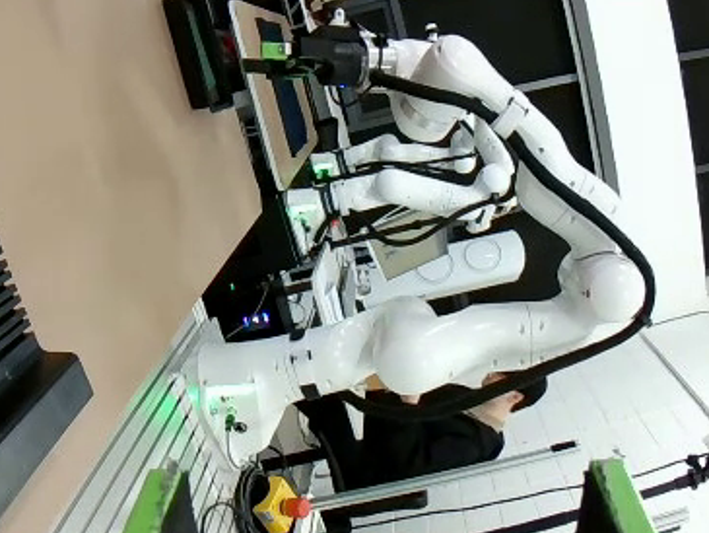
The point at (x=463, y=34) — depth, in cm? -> About 488.4 centimetres from the camera.
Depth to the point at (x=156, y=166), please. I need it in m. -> 0.755 metres.
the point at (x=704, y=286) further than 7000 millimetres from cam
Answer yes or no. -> no
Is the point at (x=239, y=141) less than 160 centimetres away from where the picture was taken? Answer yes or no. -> yes
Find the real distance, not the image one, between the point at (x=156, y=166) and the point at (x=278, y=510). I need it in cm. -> About 67.3 centimetres, straight-line.
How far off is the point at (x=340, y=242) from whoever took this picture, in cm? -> That's 259.3 centimetres.
